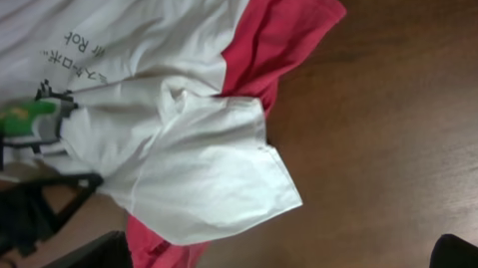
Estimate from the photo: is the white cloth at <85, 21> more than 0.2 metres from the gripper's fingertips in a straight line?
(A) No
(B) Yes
B
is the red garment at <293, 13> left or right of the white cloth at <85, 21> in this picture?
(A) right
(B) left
A
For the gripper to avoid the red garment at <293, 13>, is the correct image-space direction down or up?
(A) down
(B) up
A
